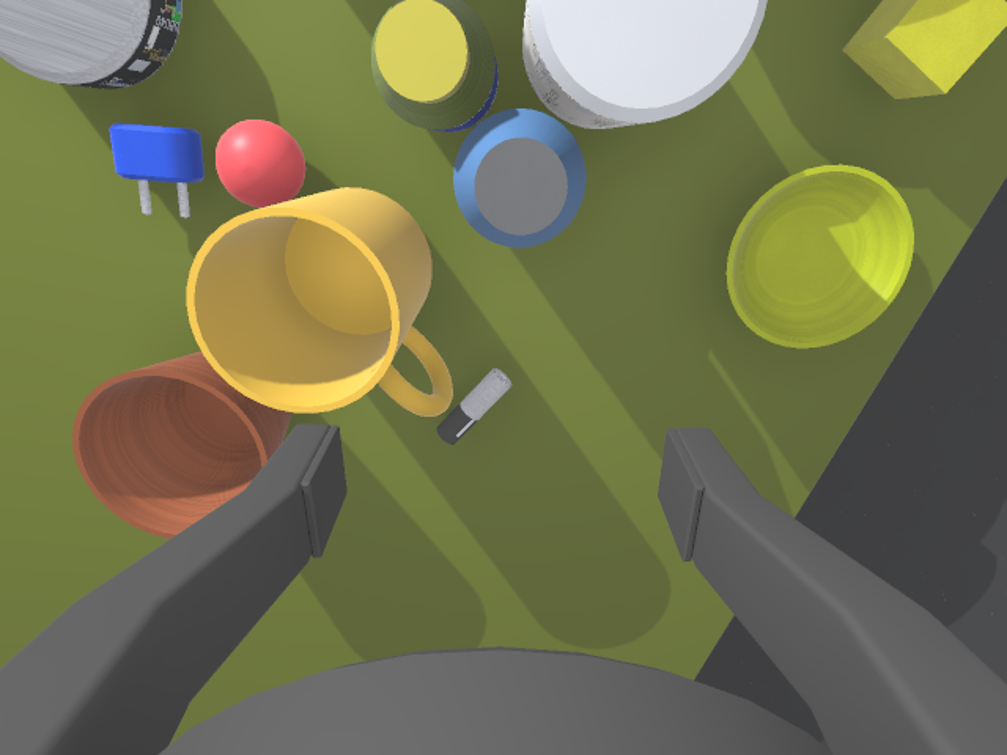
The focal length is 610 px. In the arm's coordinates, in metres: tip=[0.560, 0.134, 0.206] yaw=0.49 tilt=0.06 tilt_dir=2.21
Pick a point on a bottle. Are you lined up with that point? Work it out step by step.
Bottle: pixel (520, 178)
Where the gripper would land: (508, 276)
Offset right in the image ≈ 0.004 m
Offset up in the image ≈ 0.057 m
Image right, in the arm's axes = (cos(yaw), sin(yaw)) = (cos(0.49), sin(0.49)) = (0.882, 0.471)
Image up, in the arm's axes = (-sin(yaw), cos(yaw)) = (-0.471, 0.882)
Move = offset right * image right + offset up * image up = 0.004 * (0.882, 0.471) + 0.057 * (-0.471, 0.882) = (-0.023, 0.052) m
New position = tip + move = (0.560, 0.134) + (-0.023, 0.052) = (0.537, 0.186) m
Length of the move = sqrt((-0.023)^2 + 0.052^2) = 0.057 m
Lined up (within 0.02 m)? 0.057 >= 0.02, so no
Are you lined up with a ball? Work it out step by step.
Ball: pixel (260, 164)
Where the gripper would land: (508, 276)
Offset right in the image ≈ -0.111 m
Offset up in the image ≈ 0.057 m
Image right, in the arm's axes = (cos(yaw), sin(yaw)) = (cos(0.49), sin(0.49)) = (0.882, 0.471)
Image up, in the arm's axes = (-sin(yaw), cos(yaw)) = (-0.471, 0.882)
Move = offset right * image right + offset up * image up = -0.111 * (0.882, 0.471) + 0.057 * (-0.471, 0.882) = (-0.125, -0.002) m
New position = tip + move = (0.560, 0.134) + (-0.125, -0.002) = (0.435, 0.132) m
Length of the move = sqrt((-0.125)^2 + (-0.002)^2) = 0.125 m
Lined up (within 0.02 m)? 0.125 >= 0.02, so no
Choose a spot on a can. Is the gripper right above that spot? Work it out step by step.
Can: pixel (633, 55)
Where the gripper would land: (508, 276)
Offset right in the image ≈ 0.038 m
Offset up in the image ≈ 0.093 m
Image right, in the arm's axes = (cos(yaw), sin(yaw)) = (cos(0.49), sin(0.49)) = (0.882, 0.471)
Image up, in the arm's axes = (-sin(yaw), cos(yaw)) = (-0.471, 0.882)
Move = offset right * image right + offset up * image up = 0.038 * (0.882, 0.471) + 0.093 * (-0.471, 0.882) = (-0.010, 0.100) m
New position = tip + move = (0.560, 0.134) + (-0.010, 0.100) = (0.550, 0.234) m
Length of the move = sqrt((-0.010)^2 + 0.100^2) = 0.100 m
Lined up (within 0.02 m)? 0.100 >= 0.02, so no
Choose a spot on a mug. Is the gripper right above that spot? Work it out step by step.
Mug: pixel (317, 302)
Where the gripper would land: (508, 276)
Offset right in the image ≈ -0.103 m
Offset up in the image ≈ -0.015 m
Image right, in the arm's axes = (cos(yaw), sin(yaw)) = (cos(0.49), sin(0.49)) = (0.882, 0.471)
Image up, in the arm's axes = (-sin(yaw), cos(yaw)) = (-0.471, 0.882)
Move = offset right * image right + offset up * image up = -0.103 * (0.882, 0.471) + (-0.015) * (-0.471, 0.882) = (-0.084, -0.062) m
New position = tip + move = (0.560, 0.134) + (-0.084, -0.062) = (0.476, 0.072) m
Length of the move = sqrt((-0.084)^2 + (-0.062)^2) = 0.104 m
Lined up (within 0.02 m)? 0.104 >= 0.02, so no
